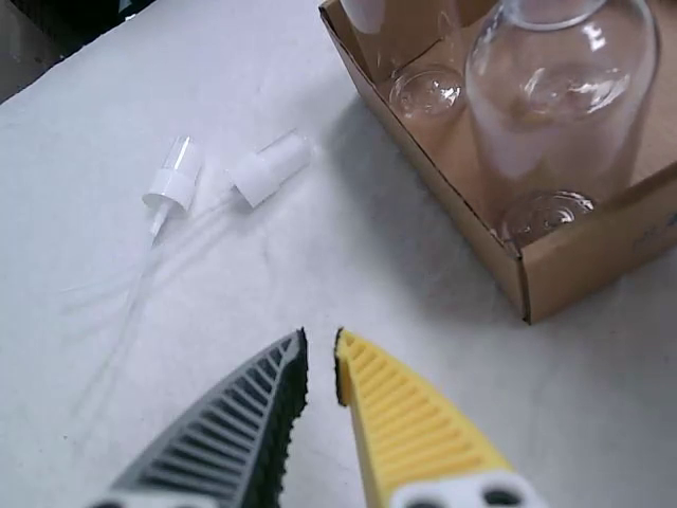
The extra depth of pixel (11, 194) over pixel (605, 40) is 0.258 m.
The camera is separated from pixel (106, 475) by 0.215 m.
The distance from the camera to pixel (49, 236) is 0.316 m.
